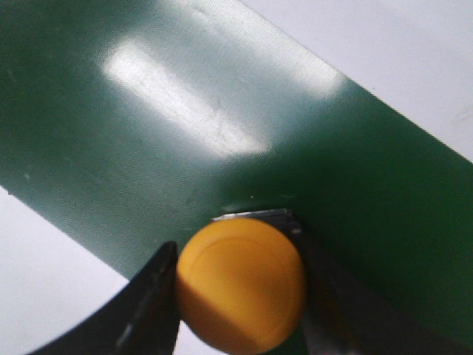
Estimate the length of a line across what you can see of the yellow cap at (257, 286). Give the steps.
Real size ≈ 3.4 cm
Edge pixels: (177, 286), (305, 286)
Apparent size = 305 - 177 = 128 px
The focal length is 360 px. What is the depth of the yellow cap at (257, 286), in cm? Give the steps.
Depth = focal length × real size / apparent size = 360 × 3.4 / 128 = 9.6 cm
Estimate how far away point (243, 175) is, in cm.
17.9
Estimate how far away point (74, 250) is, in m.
0.26
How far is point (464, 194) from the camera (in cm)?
17.2
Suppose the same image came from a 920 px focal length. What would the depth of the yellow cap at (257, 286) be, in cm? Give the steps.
Depth = focal length × real size / apparent size = 920 × 3.4 / 128 = 24.4 cm
